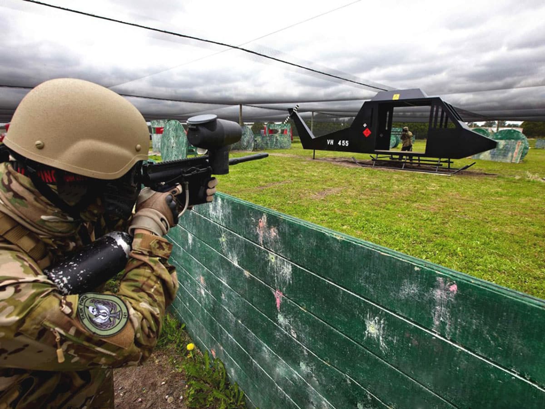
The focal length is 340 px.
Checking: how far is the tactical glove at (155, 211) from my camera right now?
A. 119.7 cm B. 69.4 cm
B. 69.4 cm
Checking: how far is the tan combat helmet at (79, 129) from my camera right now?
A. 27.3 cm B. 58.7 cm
B. 58.7 cm
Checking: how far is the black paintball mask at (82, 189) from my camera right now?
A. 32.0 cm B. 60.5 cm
B. 60.5 cm
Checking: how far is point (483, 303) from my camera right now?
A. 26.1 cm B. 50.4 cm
B. 50.4 cm
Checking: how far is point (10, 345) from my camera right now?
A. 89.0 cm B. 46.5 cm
B. 46.5 cm
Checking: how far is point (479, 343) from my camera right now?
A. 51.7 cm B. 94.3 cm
A. 51.7 cm
